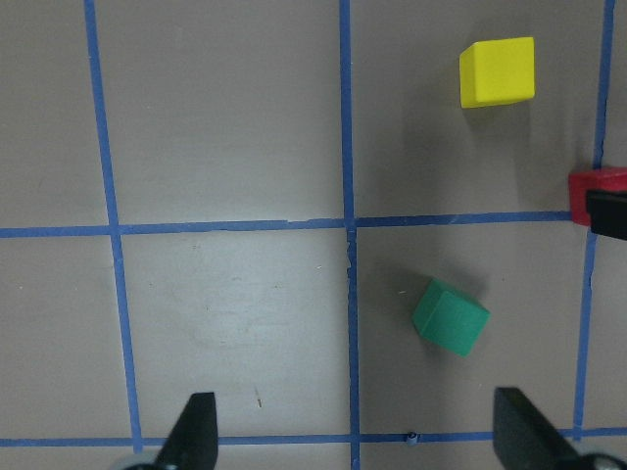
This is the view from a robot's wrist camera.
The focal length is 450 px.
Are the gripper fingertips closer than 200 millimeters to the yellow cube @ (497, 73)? No.
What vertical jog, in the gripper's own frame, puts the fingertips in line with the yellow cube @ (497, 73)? 169 millimeters up.
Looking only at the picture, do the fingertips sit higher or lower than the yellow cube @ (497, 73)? Lower.
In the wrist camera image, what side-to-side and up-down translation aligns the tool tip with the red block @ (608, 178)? 241 millimeters to the right and 81 millimeters up.
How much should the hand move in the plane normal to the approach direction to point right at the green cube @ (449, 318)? 109 millimeters to the right and 48 millimeters down.
